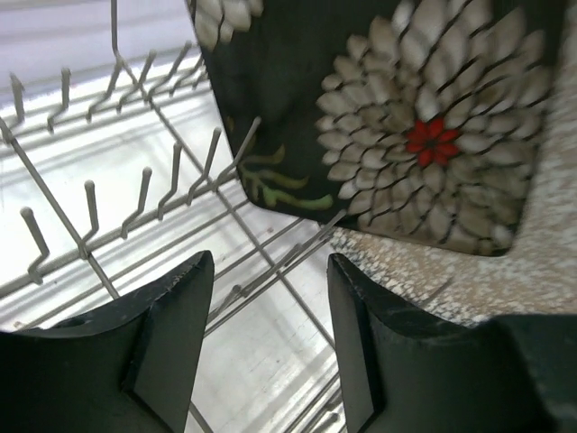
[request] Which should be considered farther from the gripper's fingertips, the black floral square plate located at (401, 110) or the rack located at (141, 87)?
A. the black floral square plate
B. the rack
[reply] B
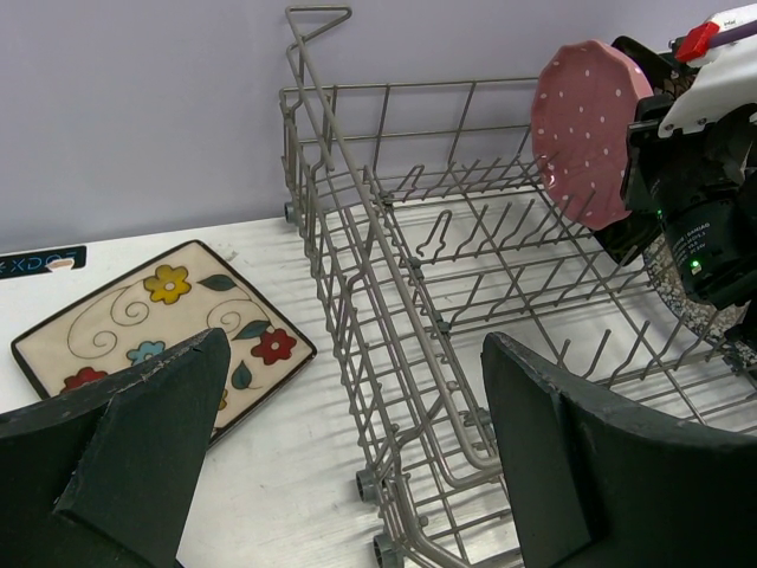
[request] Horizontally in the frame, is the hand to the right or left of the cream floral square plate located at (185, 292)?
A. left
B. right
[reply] B
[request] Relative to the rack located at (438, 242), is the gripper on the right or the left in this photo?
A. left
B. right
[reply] A
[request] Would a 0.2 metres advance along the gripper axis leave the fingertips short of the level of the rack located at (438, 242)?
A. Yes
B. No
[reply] A
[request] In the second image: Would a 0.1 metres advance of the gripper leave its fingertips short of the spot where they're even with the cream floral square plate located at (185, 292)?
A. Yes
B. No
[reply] A
